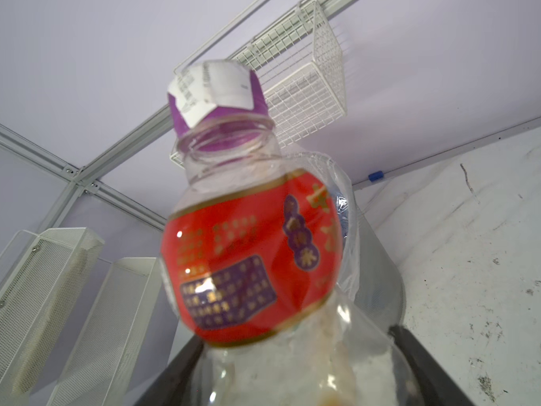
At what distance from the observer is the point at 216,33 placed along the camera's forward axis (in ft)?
1.404

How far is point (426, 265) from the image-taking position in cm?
46.8

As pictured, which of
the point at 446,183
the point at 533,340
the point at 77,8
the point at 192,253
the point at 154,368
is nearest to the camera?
the point at 192,253

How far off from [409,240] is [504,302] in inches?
6.74

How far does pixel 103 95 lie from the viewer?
565 mm

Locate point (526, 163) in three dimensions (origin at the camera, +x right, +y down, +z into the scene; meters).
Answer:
(0.464, -0.067, 0.432)

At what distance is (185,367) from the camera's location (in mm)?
80

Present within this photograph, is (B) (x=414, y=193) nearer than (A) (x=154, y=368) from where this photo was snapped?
Yes

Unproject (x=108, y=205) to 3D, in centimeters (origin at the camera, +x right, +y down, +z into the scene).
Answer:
(-46.2, 0.5, 83.4)

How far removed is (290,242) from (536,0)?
0.533 meters

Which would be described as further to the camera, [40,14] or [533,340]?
[40,14]

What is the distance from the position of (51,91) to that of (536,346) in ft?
3.009

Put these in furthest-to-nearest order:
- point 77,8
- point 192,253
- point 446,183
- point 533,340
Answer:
point 446,183 > point 77,8 > point 533,340 > point 192,253

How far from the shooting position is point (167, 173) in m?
0.743

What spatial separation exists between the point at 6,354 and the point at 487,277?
89.0cm

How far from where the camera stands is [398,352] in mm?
76

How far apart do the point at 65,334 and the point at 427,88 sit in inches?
36.31

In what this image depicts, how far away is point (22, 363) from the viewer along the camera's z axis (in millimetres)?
515

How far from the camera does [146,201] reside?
0.861m

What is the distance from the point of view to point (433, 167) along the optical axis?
1.789 feet

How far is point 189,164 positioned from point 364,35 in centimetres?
43.9

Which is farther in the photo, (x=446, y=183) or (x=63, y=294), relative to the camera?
(x=63, y=294)

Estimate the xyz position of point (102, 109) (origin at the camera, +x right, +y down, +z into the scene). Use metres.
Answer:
(-0.349, -0.185, 0.596)
